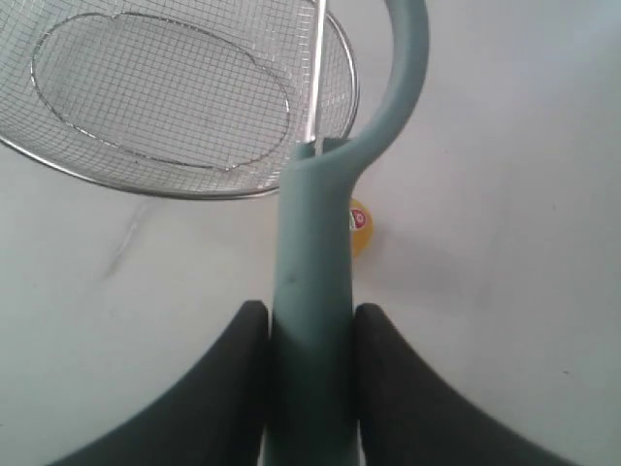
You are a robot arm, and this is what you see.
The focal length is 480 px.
Q: Give the depth of the peeler at (311, 247) relative to the camera. Give it in cm.
A: 10.5
Q: The surface at (129, 282) and the peeler at (311, 247): distance? Give it in cm.
A: 30.8
Q: What distance separates the surface at (547, 394) from the camera? Give it in cm.
A: 41.0
Q: the surface at (23, 139) or the surface at (264, 154) nearer to camera
A: surface at (23, 139)
